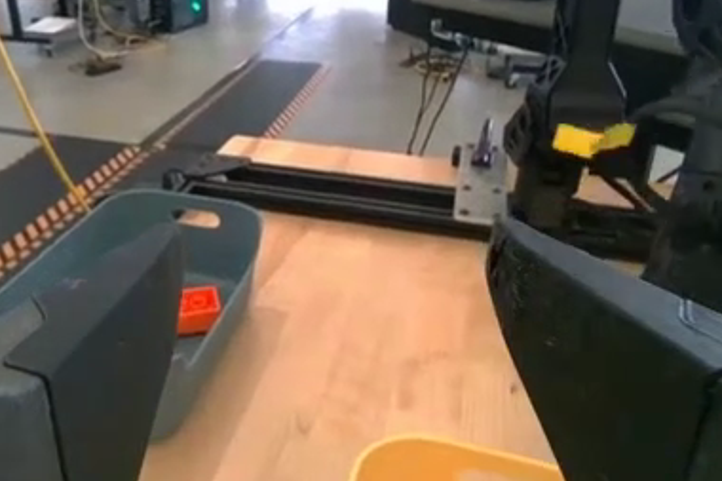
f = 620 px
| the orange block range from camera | 0.49 m |
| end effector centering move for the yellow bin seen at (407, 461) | right: 0.06 m / down: 0.20 m |
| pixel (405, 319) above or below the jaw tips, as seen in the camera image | below |
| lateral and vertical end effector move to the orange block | left: 0.07 m / down: 0.22 m |
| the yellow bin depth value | 0.31 m |
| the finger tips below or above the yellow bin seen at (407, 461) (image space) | above |
